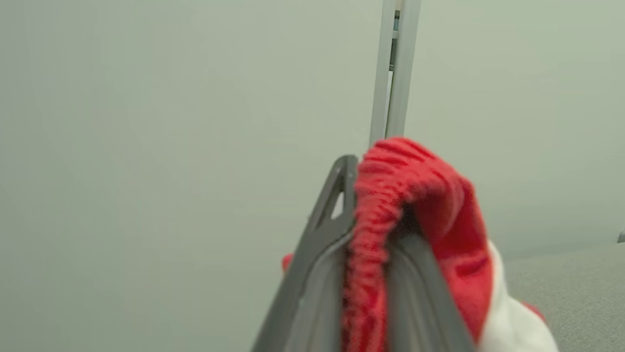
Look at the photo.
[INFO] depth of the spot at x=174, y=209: 0.72m.
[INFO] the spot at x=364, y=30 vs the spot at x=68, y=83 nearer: The spot at x=68, y=83.
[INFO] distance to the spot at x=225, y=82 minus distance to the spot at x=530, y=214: -0.38m.
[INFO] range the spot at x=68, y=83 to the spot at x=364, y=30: 0.50m.
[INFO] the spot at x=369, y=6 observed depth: 0.75m.
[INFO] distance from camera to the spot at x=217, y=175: 0.73m.
